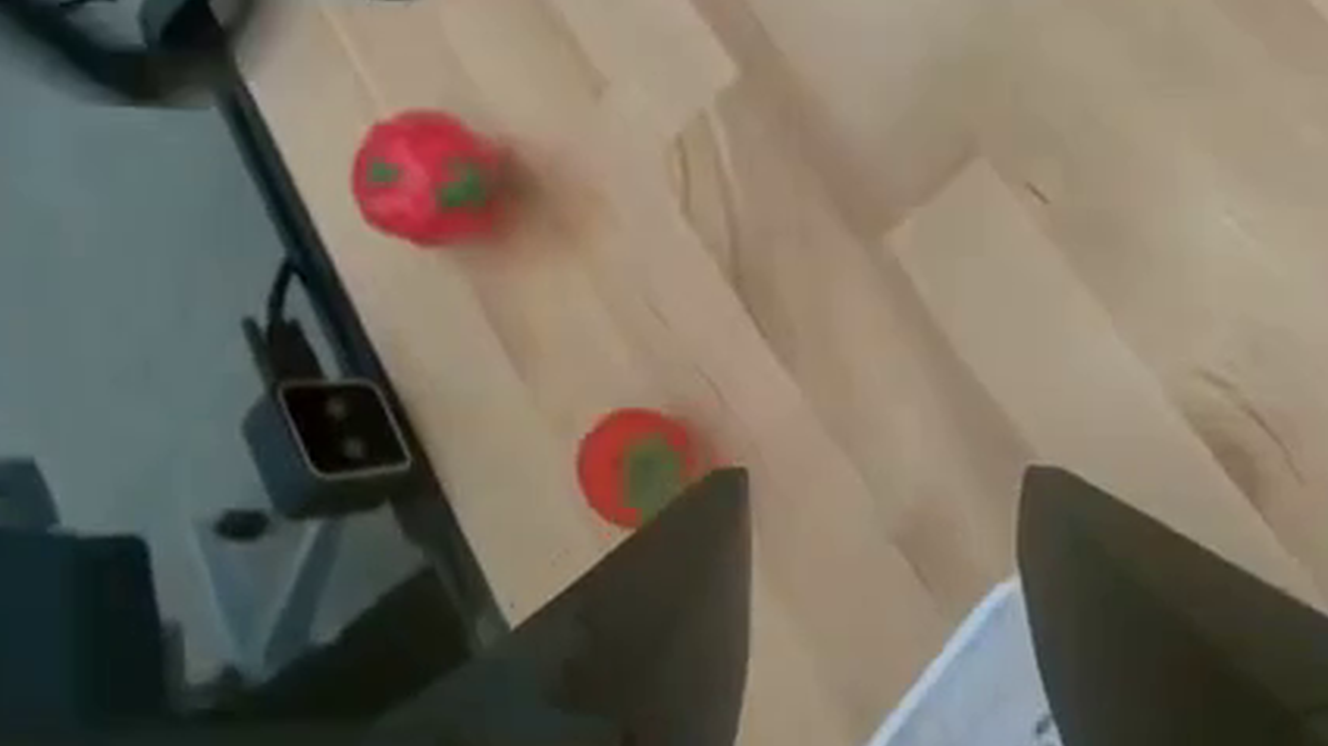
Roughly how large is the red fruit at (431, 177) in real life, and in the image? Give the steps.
True size ~ 5.4 cm
Edges: (352, 177), (505, 177)
Size in pixels = 505 - 352 = 153 px
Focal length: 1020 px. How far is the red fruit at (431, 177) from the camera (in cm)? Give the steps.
Distance = focal length * true size / size in pixels = 1020 * 5.4 / 153 = 36.0 cm
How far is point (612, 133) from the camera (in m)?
0.375
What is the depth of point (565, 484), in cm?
37.3
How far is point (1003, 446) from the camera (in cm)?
30.2
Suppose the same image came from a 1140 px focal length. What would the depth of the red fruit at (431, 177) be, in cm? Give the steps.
Distance = focal length * true size / size in pixels = 1140 * 5.4 / 153 = 40.2 cm
